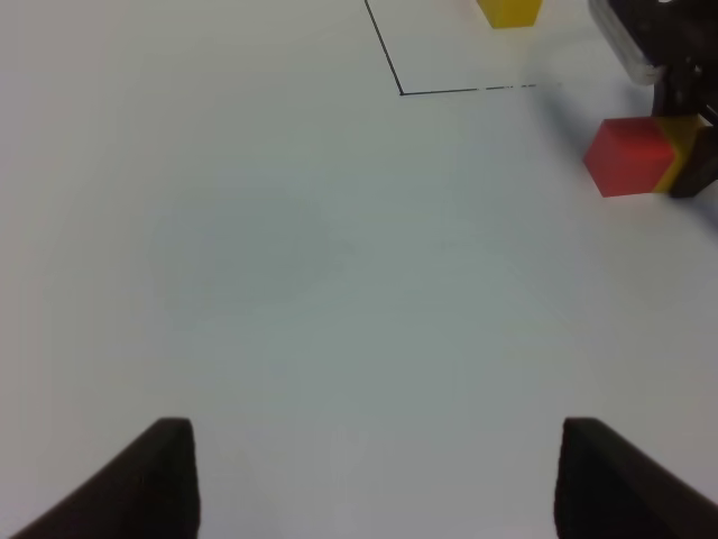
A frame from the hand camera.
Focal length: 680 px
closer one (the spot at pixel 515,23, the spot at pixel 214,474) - the spot at pixel 214,474
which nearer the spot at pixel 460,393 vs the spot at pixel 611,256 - the spot at pixel 460,393
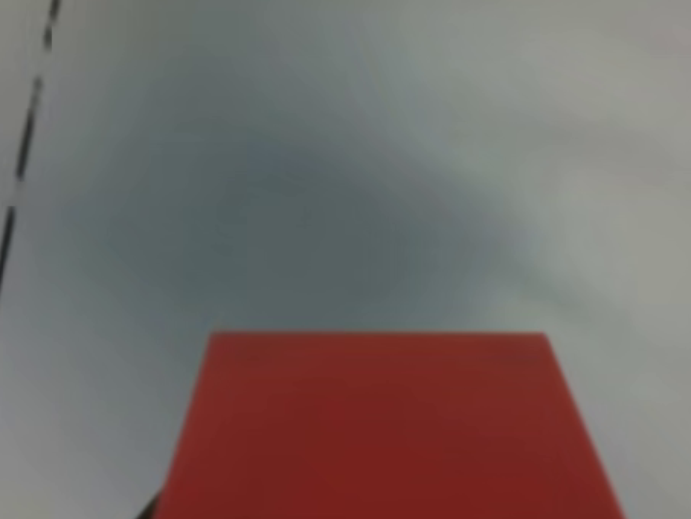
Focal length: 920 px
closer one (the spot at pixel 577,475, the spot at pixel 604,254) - the spot at pixel 577,475
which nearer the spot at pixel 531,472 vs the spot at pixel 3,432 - the spot at pixel 531,472
